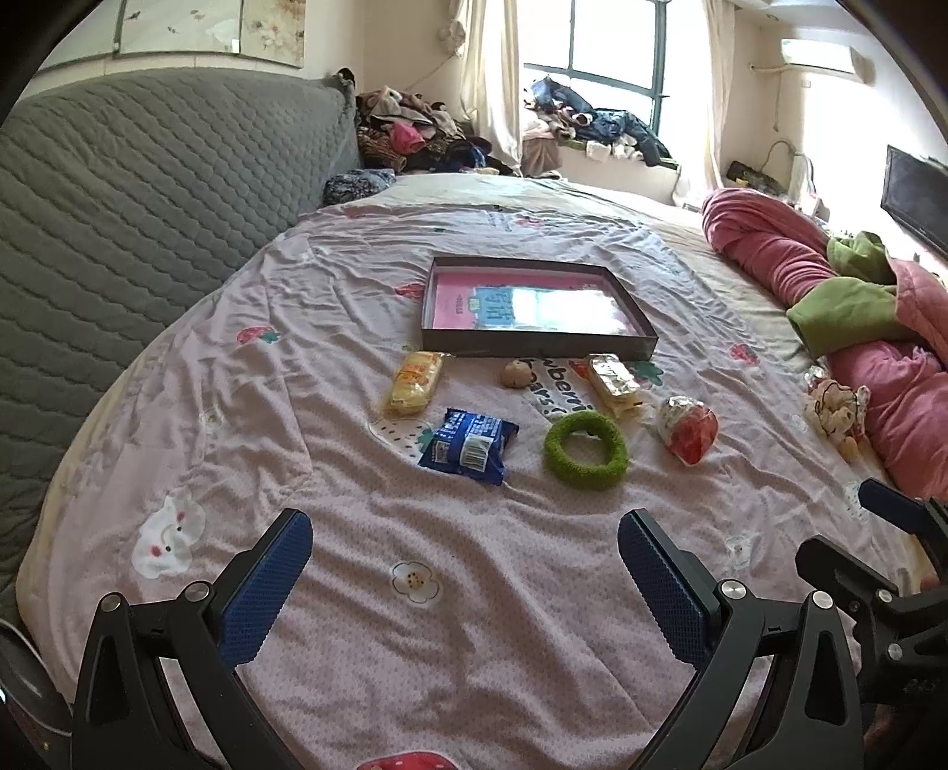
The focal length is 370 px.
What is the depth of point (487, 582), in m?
0.22
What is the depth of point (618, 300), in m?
0.54
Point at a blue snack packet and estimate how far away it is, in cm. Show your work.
Location: (468, 445)
Opposite edges: (433, 435), (501, 453)
Span in pixels = √((501 − 433)² + (453 − 435)²) = 70 px
Actual span ≈ 5.9 cm
Distance from the camera = focal length × actual span / span in pixels = 370 × 5.9 / 70 = 31.2 cm
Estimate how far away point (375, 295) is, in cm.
53.4
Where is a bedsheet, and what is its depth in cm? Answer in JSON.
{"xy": [475, 623], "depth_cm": 20.3}
